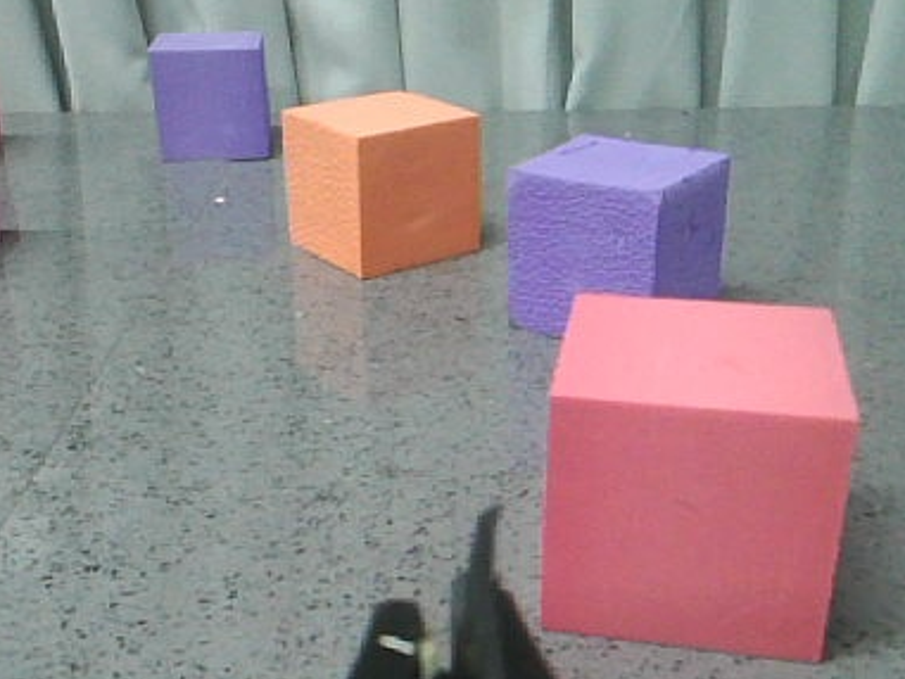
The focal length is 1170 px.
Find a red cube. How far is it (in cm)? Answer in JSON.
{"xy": [704, 419], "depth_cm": 23.5}
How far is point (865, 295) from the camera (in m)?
0.453
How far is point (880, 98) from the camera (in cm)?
74.4
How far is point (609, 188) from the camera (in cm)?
38.4
